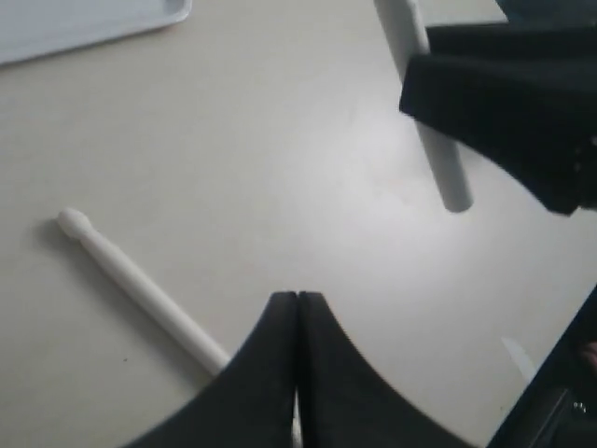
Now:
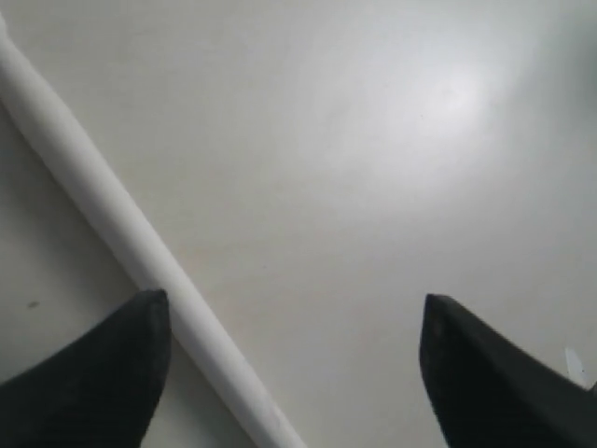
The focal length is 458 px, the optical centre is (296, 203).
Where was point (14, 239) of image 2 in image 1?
[109, 328]
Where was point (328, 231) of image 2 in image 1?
[281, 288]
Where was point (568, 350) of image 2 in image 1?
[504, 335]
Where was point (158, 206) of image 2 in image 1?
[176, 297]
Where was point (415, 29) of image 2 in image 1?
[306, 159]
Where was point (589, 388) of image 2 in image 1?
[537, 362]
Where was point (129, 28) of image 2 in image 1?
[142, 212]
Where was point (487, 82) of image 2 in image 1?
[368, 173]
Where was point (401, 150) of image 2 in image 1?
[317, 230]
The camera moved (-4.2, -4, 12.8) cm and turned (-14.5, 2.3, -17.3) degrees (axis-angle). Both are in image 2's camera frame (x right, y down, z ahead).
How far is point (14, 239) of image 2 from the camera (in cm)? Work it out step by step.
In image 1: (109, 328)
Lens distortion: small
Without the rotation = (109, 328) rotated by (14.5, -2.3, 17.3) degrees = (80, 149)
Shift in y = 149 - 239 = -90 px
Pixels from centre = 149 - 203 = -54 px
Depth = (focal length × move down - pixels from centre × move ahead) / shift = (458 × (-4) - (-54) × 12.8) / (-90) = (-1832 - (-691.2)) / (-90) = -1140.8 / (-90) = 12.7 cm
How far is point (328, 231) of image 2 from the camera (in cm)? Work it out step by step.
In image 1: (281, 288)
Lens distortion: small
Without the rotation = (281, 288) rotated by (14.5, -2.3, 17.3) degrees = (256, 162)
Shift in x = 256 - 328 = -72 px
Pixels from centre = 256 - 296 = -40 px
Depth = (focal length × move right - pixels from centre × move ahead) / shift = (458 × (-4.2) - (-40) × 12.8) / (-72) = (-1923.6 - (-512)) / (-72) = -1411.6 / (-72) = 19.6 cm
